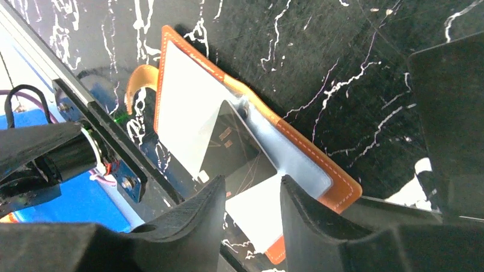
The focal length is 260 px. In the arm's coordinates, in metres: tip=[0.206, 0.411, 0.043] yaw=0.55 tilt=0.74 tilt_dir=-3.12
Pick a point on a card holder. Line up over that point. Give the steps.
Card holder: pixel (302, 162)
Where the gripper would land: (265, 169)
Offset right in the image ≈ 0.022 m
Offset up in the image ≈ 0.013 m
Image right, in the arm's axes = (cos(yaw), sin(yaw)) = (cos(0.55), sin(0.55)) = (0.853, 0.523)
Image up, in the arm's axes = (-sin(yaw), cos(yaw)) = (-0.523, 0.853)
Move = offset right × image right + offset up × image up = 0.022 × (0.853, 0.523) + 0.013 × (-0.523, 0.853) = (0.012, 0.023) m
Goal = tip + move = (0.206, 0.411) + (0.012, 0.023) = (0.218, 0.434) m
Distance to move = √(0.012² + 0.023²) = 0.026 m
Lined up before moving (within 0.02 m)? 0.026 ≥ 0.02, so no
